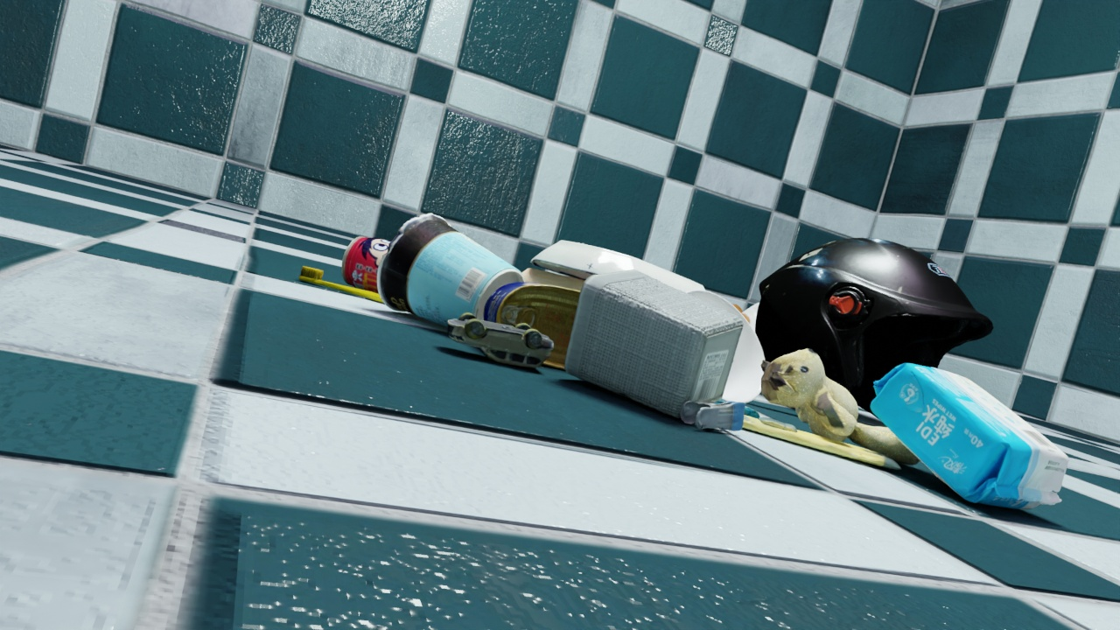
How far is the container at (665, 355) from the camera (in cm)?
67.1
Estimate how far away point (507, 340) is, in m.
0.663
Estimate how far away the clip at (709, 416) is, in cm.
62.3
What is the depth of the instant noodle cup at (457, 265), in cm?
81.1
